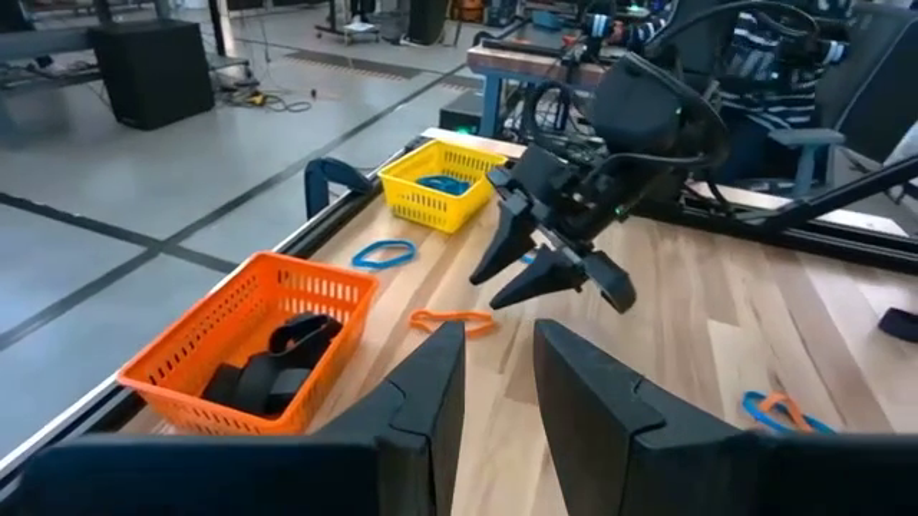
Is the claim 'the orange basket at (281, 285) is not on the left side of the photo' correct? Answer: No.
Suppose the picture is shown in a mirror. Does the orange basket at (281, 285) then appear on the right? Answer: Yes.
